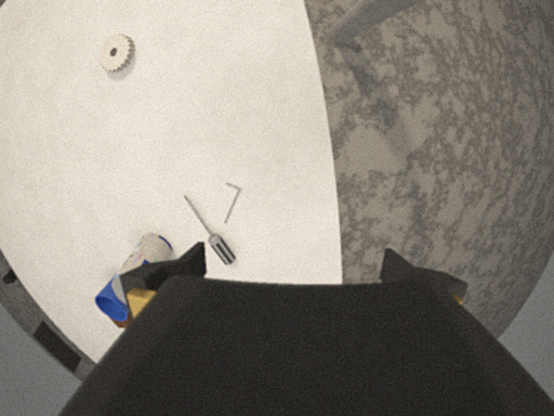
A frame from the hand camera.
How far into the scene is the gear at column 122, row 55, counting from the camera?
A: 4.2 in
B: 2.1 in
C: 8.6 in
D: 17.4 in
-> C: 8.6 in
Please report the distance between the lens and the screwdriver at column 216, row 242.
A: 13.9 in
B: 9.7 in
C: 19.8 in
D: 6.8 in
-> A: 13.9 in
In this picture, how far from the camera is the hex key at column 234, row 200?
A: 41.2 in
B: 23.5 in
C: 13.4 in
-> C: 13.4 in
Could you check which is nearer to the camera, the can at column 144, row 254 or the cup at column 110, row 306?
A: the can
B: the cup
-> A: the can
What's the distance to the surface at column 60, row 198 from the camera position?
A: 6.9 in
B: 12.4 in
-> B: 12.4 in
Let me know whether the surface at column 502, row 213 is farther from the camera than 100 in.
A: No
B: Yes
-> A: No
